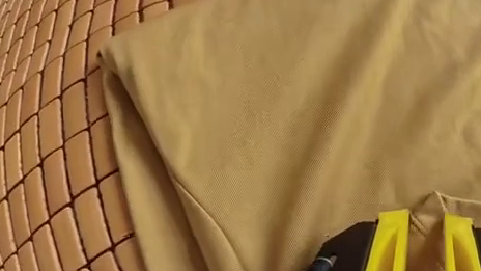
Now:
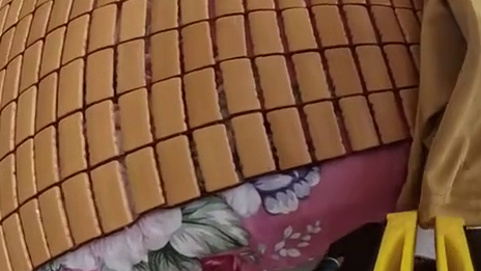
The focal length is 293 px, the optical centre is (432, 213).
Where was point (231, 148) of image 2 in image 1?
out of view
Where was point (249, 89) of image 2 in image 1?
hidden
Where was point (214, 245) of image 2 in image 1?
out of view
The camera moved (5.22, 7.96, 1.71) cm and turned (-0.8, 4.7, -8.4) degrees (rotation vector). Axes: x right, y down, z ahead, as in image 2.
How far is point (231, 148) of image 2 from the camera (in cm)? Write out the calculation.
Same point in image 1: out of view, so can't triangulate
Depth ~ 14.1 cm
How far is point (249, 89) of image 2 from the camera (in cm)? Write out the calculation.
Same point in image 1: hidden, so can't triangulate
Depth ~ 14.7 cm
